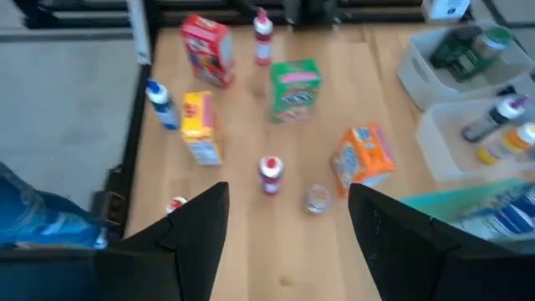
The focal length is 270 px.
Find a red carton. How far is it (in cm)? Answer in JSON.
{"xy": [206, 36], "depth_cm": 44.5}
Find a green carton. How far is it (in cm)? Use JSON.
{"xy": [296, 76], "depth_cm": 40.9}
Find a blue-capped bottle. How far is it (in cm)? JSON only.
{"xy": [159, 94], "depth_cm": 42.6}
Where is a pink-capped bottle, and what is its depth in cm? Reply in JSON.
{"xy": [262, 23], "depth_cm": 49.3}
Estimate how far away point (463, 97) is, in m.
0.493
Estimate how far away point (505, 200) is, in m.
0.356
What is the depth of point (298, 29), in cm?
62.8
